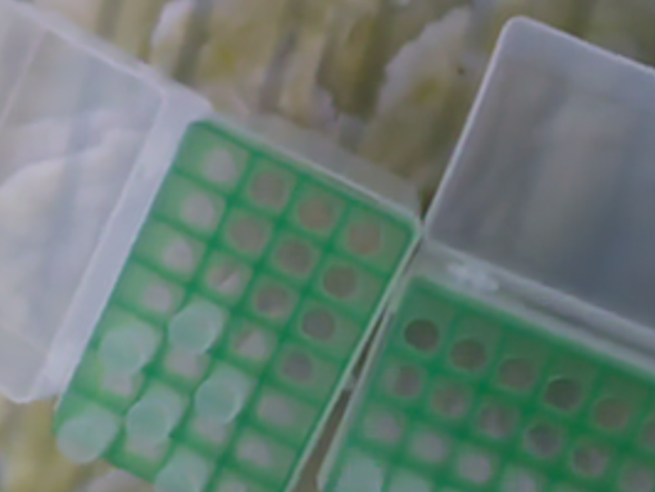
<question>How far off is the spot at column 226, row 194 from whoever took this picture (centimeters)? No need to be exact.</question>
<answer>37 cm</answer>
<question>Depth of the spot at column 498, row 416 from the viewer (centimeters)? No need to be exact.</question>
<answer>37 cm</answer>
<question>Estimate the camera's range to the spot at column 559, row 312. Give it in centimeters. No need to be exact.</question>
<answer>37 cm</answer>
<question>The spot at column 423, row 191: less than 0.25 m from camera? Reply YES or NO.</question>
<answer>NO</answer>
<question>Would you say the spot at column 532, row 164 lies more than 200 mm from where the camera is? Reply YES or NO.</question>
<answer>YES</answer>
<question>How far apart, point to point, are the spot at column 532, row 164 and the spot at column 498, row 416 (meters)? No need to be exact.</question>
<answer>0.15 m</answer>
